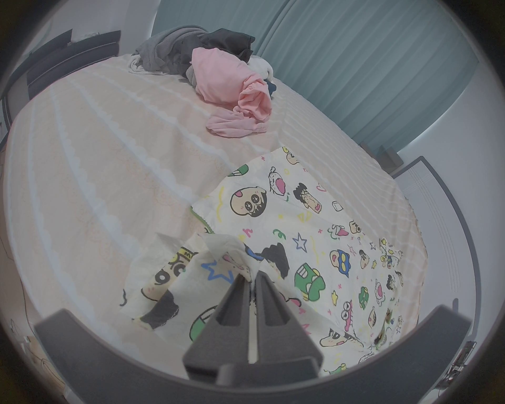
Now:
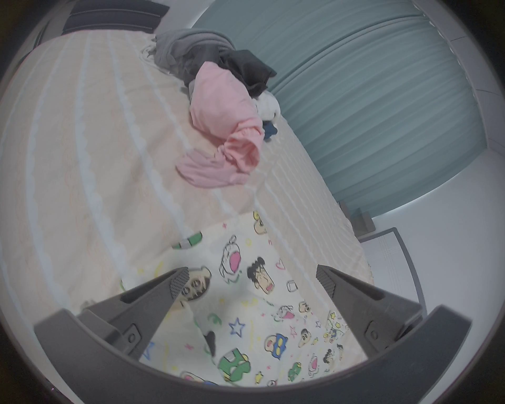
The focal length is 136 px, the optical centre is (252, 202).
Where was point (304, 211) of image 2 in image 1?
[327, 150]
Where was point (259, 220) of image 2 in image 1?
[289, 153]
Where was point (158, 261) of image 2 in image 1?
[219, 189]
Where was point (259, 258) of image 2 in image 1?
[300, 183]
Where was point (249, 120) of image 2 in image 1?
[251, 77]
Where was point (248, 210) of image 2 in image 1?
[277, 147]
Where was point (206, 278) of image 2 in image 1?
[262, 193]
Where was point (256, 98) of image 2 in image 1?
[247, 63]
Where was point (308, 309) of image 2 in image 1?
[359, 229]
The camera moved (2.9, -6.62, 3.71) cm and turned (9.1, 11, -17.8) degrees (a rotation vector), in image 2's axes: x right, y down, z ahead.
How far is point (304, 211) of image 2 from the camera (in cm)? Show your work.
Match in image 1: (327, 150)
Lens distortion: too large to triangulate
Depth by eye ≈ 45.1 cm
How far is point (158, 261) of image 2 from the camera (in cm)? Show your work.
Match in image 1: (219, 189)
Lens distortion: too large to triangulate
Depth by eye ≈ 11.4 cm
